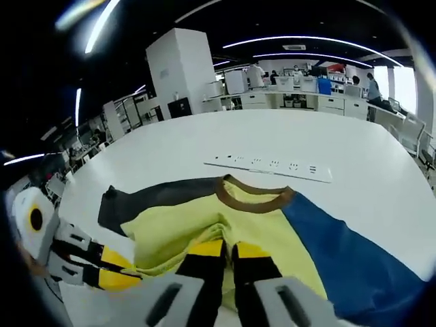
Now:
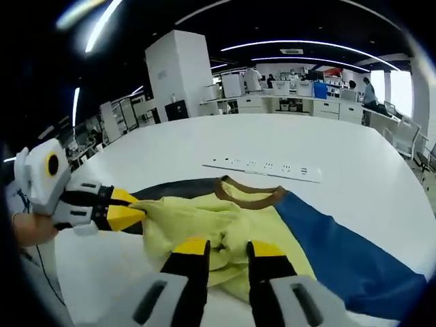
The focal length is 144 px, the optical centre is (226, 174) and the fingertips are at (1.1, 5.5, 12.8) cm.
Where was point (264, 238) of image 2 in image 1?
[269, 243]
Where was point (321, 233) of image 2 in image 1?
[332, 239]
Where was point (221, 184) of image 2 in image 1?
[223, 184]
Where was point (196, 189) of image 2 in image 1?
[196, 190]
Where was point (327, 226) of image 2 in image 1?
[339, 232]
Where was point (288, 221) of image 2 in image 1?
[296, 226]
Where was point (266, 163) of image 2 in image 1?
[272, 161]
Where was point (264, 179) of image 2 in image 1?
[270, 178]
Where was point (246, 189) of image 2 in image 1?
[251, 190]
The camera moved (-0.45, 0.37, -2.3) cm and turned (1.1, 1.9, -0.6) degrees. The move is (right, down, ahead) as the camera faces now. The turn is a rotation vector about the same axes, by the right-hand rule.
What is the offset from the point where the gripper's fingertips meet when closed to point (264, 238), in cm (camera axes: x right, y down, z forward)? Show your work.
Match in image 1: (269, 243)
Lens distortion: too large to triangulate
Depth by eye: about 18.1 cm
Right of the camera: about 5.4 cm
Down from the camera: about 8.9 cm
Offset = (right, down, depth) - fingertips = (5.4, 8.9, 18.1) - (1.1, 5.5, 12.8) = (4.3, 3.4, 5.3) cm
Between the fingers? no
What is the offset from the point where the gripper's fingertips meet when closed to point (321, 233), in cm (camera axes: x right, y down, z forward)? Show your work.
Match in image 1: (332, 239)
Lens distortion: too large to triangulate
Depth by eye: about 16.2 cm
Right of the camera: about 13.9 cm
Down from the camera: about 8.6 cm
Offset = (right, down, depth) - fingertips = (13.9, 8.6, 16.2) - (1.1, 5.5, 12.8) = (12.8, 3.1, 3.4) cm
Between the fingers? no
